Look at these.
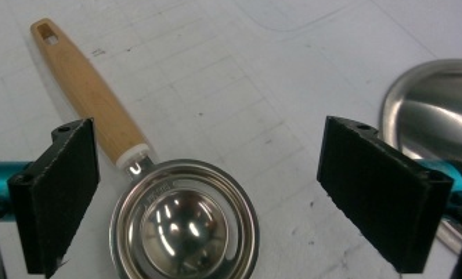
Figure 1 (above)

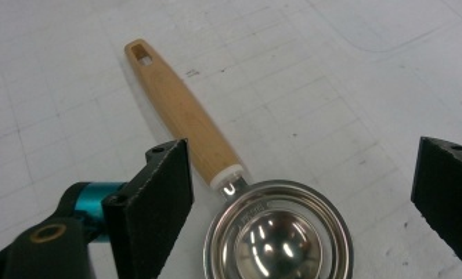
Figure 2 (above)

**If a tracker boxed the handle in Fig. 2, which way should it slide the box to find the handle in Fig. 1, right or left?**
Left.

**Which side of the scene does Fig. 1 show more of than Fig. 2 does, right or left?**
Right.

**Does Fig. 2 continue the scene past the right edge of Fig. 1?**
No.

